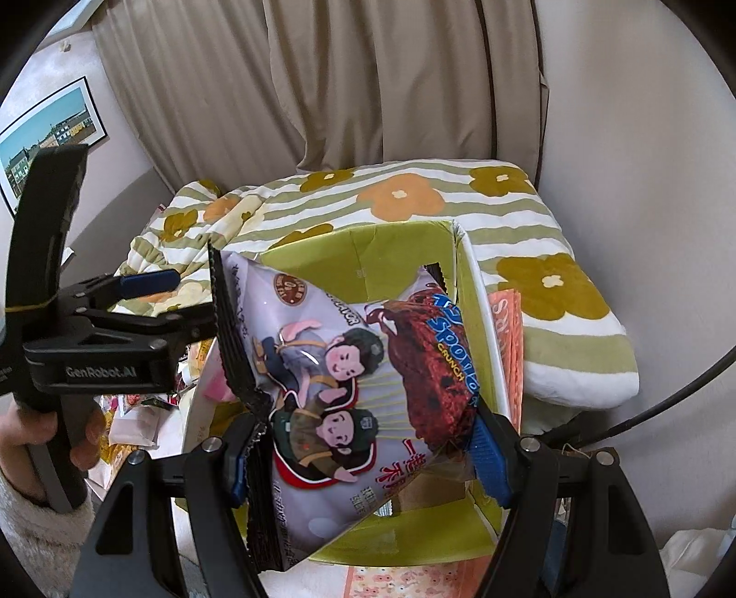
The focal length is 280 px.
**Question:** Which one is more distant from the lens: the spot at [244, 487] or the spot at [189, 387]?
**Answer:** The spot at [189, 387] is the farther one.

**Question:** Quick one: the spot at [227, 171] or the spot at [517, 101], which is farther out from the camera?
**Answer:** The spot at [227, 171] is more distant.

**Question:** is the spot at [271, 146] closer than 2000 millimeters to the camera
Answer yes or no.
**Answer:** yes

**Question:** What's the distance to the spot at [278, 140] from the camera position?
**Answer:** Close to 1165 millimeters.

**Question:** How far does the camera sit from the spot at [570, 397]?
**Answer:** Approximately 349 millimeters.

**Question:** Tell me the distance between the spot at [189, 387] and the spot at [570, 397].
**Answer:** About 573 millimeters.

